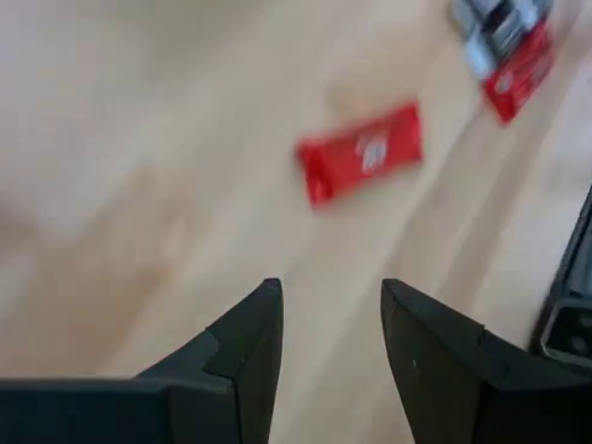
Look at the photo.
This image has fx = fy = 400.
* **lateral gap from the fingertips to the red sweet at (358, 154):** 23 millimeters to the right
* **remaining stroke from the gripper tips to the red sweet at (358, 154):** 122 millimeters
